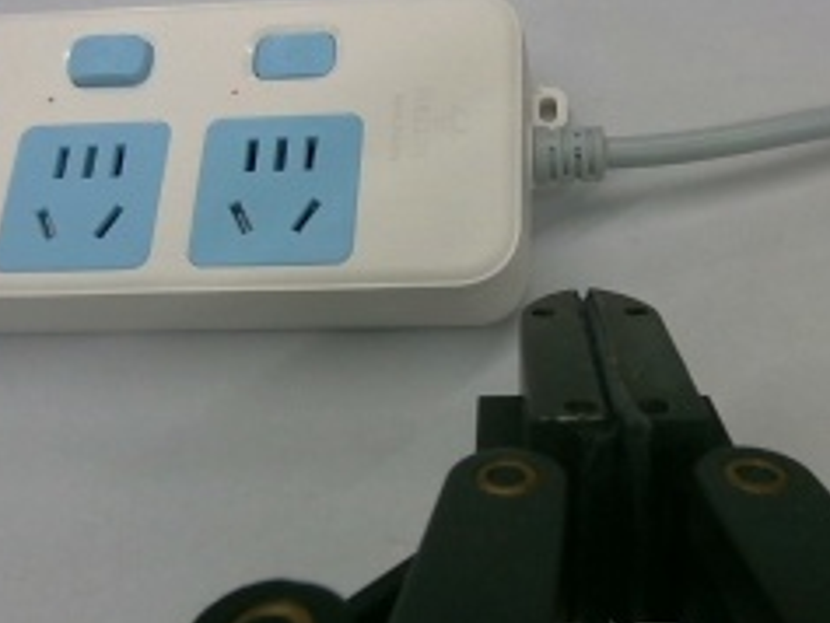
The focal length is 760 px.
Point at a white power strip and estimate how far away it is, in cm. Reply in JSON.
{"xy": [239, 166], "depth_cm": 15.9}
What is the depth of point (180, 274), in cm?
15.2
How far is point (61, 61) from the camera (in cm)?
17.1
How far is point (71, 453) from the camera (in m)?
0.173
